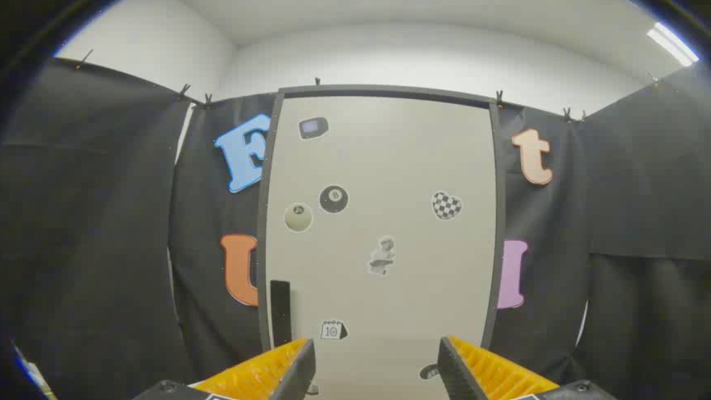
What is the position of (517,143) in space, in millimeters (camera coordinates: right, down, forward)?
(690, -315, 1008)

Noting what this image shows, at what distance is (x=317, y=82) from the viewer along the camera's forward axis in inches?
46.84

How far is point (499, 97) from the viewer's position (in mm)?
1073

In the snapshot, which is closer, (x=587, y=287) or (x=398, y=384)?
(x=398, y=384)

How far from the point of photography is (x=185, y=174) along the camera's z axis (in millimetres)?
1162

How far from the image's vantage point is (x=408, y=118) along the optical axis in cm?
42.0

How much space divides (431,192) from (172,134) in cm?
137.8

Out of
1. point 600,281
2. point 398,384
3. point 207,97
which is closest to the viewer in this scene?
point 398,384

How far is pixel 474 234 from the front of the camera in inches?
14.88

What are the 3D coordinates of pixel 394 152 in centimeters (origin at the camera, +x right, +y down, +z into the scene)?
(5.8, -8.5, 40.8)

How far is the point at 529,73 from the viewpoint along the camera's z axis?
110.8 centimetres

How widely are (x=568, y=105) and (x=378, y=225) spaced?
143.5cm

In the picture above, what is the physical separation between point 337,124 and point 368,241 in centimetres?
22.0

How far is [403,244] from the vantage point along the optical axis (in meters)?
0.380

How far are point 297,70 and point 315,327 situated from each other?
1456mm

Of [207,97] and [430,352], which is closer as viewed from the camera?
[430,352]

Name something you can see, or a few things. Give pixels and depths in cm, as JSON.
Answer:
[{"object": "dark vertical handle", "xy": [280, 310], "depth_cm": 34.3}, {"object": "shoe cabinet", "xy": [383, 266], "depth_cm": 37.5}]

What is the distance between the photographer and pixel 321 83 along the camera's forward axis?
1.260 m
